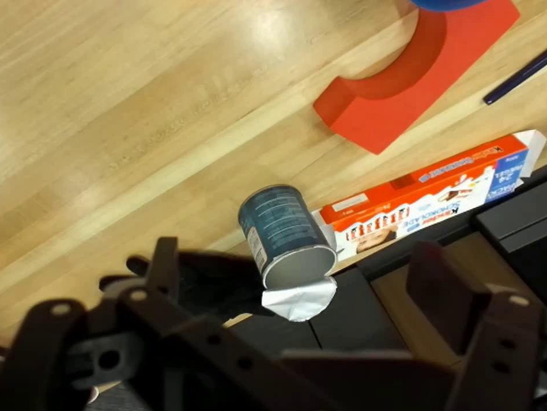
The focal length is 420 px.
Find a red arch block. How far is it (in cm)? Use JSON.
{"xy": [385, 109], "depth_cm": 35.4}
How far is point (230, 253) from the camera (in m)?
0.508
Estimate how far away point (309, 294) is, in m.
0.425
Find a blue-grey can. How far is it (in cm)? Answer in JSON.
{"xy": [280, 224], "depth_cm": 40.5}
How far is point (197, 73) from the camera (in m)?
0.331
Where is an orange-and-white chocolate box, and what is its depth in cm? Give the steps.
Pixel: (430, 195)
Edge pixels: (335, 233), (540, 151)
Apparent size = sqrt((540 - 335)**2 + (233 - 151)**2) = 221 px
Actual size ~ 25.8 cm
Depth = focal length * actual size / apparent size = 420 * 25.8 / 221 = 49.0 cm
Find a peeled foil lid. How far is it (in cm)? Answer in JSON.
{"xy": [301, 298], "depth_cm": 42.5}
